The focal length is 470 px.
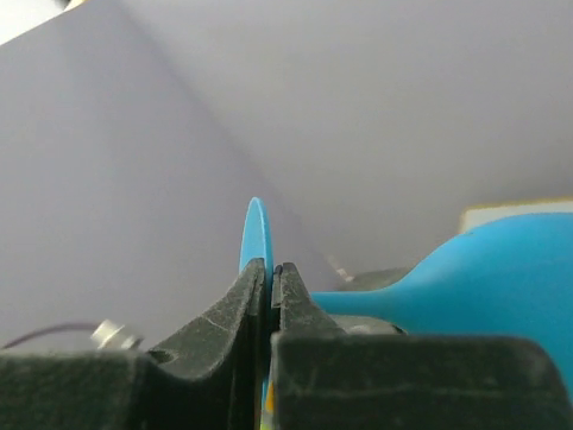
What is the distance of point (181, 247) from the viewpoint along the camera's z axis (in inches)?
38.75

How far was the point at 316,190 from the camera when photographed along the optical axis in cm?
106.3

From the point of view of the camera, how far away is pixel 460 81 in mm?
710

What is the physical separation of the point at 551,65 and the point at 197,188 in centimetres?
70.4

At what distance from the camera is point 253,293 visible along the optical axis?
0.117 meters

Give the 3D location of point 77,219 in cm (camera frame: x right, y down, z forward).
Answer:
(-39.1, 0.8, 87.6)

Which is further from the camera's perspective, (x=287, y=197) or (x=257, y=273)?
(x=287, y=197)

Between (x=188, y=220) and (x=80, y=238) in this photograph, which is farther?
(x=188, y=220)

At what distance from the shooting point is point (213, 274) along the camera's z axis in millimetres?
1015

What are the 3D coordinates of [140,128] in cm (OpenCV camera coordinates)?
(-30.5, -18.1, 98.0)

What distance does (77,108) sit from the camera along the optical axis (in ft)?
2.989

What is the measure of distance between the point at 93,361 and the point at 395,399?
25 mm

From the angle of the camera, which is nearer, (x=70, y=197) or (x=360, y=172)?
(x=70, y=197)

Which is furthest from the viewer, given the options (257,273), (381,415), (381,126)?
(381,126)

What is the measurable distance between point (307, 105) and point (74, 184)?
469mm

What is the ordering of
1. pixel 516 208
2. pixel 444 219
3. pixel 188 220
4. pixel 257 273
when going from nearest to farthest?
1. pixel 257 273
2. pixel 516 208
3. pixel 444 219
4. pixel 188 220

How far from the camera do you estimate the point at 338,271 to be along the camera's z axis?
4.024 feet

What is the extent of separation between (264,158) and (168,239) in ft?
0.947

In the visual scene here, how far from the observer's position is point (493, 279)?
170 millimetres

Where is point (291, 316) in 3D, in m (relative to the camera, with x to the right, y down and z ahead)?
(0.001, 0.021, 0.097)

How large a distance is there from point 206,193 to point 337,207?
295mm

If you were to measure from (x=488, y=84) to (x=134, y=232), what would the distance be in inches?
27.15

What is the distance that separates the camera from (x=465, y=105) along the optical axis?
732mm
